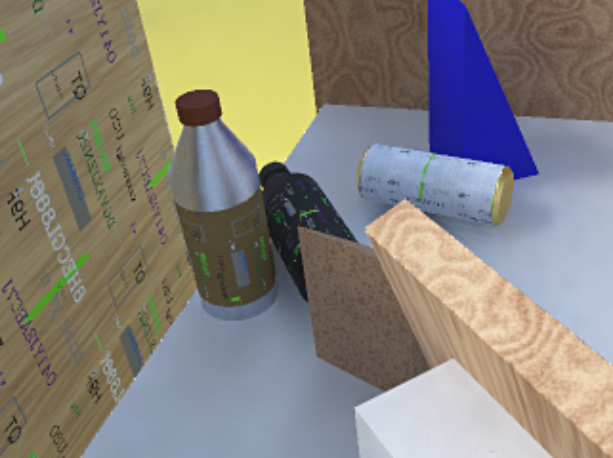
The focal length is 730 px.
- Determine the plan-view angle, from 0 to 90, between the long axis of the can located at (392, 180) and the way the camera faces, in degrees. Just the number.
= 57
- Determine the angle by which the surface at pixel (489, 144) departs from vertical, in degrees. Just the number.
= 0
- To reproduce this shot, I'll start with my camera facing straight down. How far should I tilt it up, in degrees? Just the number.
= 55
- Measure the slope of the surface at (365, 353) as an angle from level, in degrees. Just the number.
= 90
